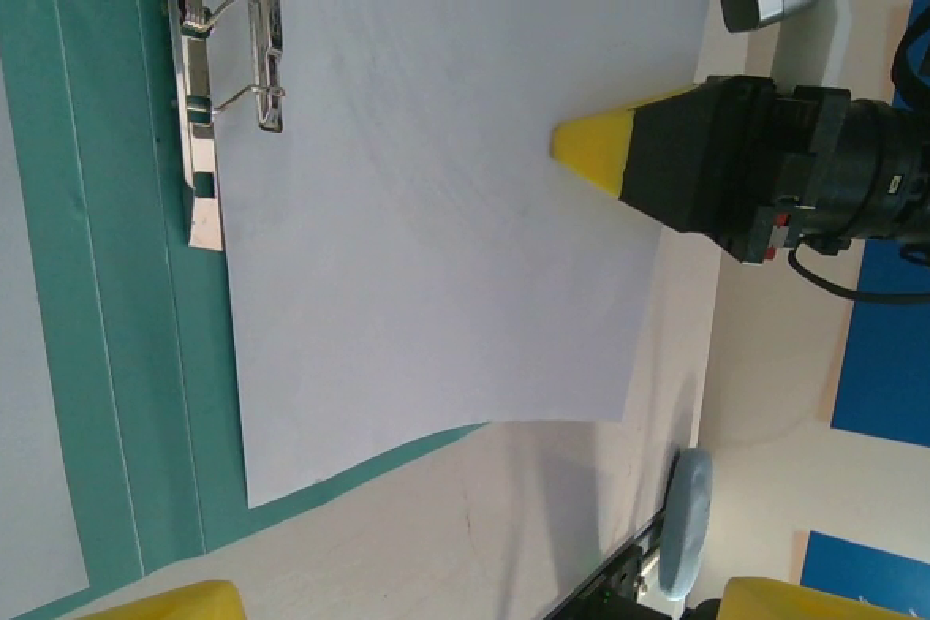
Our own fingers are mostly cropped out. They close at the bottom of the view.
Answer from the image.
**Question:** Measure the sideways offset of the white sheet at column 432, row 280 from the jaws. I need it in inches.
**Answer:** 0.8 inches left

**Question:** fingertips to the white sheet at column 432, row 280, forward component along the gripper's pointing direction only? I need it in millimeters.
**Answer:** 208 millimeters

